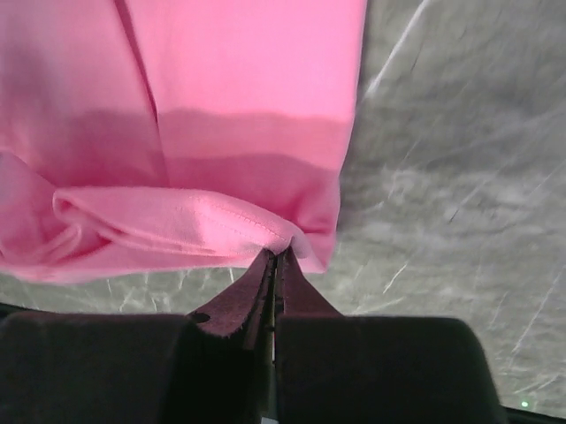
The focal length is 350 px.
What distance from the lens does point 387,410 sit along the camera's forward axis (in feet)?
0.093

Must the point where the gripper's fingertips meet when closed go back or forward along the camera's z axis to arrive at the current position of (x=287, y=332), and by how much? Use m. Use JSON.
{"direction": "back", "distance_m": 0.116}

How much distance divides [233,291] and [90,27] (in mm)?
151

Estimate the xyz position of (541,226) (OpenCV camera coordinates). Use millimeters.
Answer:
(134, 9, 183)

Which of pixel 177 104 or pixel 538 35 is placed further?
pixel 177 104

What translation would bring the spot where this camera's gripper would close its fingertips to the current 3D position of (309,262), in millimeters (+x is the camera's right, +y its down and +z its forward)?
(17, 11, 49)

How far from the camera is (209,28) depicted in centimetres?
15.4

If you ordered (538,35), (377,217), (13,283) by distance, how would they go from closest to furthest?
1. (538,35)
2. (377,217)
3. (13,283)

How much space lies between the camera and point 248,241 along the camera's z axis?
137 millimetres

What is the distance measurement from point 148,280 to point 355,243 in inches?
6.99

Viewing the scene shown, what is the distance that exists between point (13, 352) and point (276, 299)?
0.216 feet

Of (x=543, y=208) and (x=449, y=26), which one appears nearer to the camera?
(x=449, y=26)

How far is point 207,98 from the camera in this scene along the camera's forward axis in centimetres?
17.2

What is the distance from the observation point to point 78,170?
0.694 feet

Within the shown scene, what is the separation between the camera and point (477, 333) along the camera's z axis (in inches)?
9.61

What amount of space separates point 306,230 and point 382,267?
0.218ft

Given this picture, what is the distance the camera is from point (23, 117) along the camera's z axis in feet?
0.659

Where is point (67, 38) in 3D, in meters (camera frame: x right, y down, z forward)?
(-0.109, -0.084, 0.168)

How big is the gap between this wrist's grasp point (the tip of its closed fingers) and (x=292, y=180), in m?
0.050

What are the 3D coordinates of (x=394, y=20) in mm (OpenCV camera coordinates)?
(43, -78, 141)

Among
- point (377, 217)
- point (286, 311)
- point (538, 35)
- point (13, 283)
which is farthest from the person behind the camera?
point (13, 283)

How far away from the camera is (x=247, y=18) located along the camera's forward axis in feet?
0.487

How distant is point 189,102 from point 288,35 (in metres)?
0.060

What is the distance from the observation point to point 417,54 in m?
0.147

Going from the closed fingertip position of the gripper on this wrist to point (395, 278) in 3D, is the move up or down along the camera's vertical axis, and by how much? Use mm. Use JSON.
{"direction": "down", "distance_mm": 27}

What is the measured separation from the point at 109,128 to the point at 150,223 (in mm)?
77
